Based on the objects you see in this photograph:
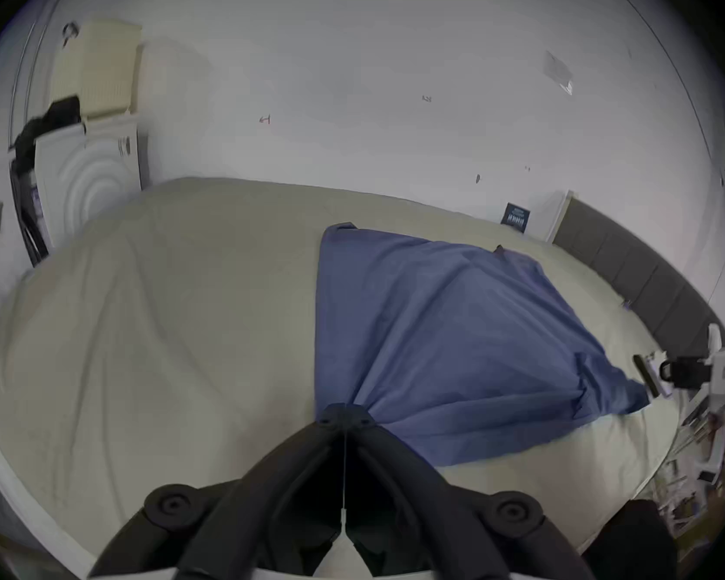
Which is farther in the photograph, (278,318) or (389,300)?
(389,300)

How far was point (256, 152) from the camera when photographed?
0.87m

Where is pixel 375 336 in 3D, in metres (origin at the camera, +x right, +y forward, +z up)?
(0.016, 0.298, -0.057)

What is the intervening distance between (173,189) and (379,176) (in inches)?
32.91

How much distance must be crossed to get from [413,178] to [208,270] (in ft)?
3.07

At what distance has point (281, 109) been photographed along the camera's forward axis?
78.1 centimetres

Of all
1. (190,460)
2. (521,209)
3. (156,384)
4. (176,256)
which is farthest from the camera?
(521,209)

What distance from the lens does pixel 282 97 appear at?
2.463 ft

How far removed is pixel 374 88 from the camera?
0.77 metres

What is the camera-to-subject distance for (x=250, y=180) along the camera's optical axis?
908 millimetres

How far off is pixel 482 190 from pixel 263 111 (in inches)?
40.84

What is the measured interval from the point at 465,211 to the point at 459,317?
37.43 inches

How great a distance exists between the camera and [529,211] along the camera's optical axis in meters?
1.12

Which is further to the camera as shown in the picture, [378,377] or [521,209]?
[521,209]

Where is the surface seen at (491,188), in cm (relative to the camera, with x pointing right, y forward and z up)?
(63.5, 104.6, 50.5)

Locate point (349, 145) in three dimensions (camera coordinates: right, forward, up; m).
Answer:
(-0.046, 0.903, 0.595)

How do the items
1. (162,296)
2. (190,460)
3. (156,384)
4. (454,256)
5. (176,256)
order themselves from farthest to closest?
(454,256) > (176,256) > (162,296) > (156,384) > (190,460)

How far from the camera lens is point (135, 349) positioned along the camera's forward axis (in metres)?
0.20

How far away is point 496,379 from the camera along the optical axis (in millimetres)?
261

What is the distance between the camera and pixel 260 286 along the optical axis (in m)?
0.33

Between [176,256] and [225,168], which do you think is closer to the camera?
[176,256]

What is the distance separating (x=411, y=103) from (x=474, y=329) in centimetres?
95.6

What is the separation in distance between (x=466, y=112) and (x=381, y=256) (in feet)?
3.00
